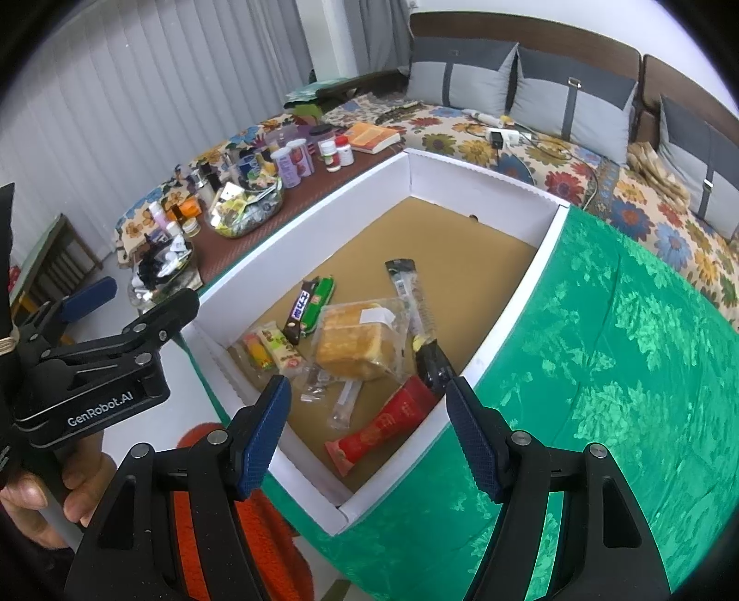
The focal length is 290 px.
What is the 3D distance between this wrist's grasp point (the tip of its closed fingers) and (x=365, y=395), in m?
0.214

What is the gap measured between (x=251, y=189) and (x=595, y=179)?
1104 millimetres

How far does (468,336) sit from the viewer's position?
0.359m

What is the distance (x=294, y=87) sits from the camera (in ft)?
7.639

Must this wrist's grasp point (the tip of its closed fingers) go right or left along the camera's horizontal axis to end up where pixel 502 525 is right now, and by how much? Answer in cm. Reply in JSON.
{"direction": "right", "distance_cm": 3.1}

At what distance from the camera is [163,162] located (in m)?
1.852

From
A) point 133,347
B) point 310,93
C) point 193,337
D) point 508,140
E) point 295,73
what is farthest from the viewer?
point 295,73

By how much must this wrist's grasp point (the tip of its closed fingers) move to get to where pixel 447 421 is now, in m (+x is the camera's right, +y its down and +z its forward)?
(0.064, 0.055, 0.081)

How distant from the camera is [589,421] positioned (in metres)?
0.246

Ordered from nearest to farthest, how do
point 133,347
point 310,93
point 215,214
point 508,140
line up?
1. point 133,347
2. point 215,214
3. point 508,140
4. point 310,93

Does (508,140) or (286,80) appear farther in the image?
(286,80)

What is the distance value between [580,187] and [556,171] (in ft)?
0.327

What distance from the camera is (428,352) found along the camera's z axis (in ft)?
1.075

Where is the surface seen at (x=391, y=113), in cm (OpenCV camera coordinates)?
(11.6, -87.8, 107.8)

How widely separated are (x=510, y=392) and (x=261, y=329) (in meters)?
0.346

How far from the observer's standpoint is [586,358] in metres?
0.293

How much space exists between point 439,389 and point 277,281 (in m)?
0.289

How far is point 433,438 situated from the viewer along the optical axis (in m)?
0.202

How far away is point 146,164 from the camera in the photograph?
67.97 inches

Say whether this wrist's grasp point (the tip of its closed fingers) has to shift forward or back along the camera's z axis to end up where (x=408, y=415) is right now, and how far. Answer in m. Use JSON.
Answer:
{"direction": "forward", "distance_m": 0.135}

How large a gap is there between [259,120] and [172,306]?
304.7 centimetres

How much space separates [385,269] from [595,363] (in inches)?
13.77

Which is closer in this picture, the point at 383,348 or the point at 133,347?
the point at 133,347

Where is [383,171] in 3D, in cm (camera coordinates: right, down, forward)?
(3.1, -24.4, 47.5)

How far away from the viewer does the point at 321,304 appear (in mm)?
413

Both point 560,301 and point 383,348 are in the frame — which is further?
point 560,301

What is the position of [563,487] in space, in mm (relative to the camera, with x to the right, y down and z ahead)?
(62, 57, 60)
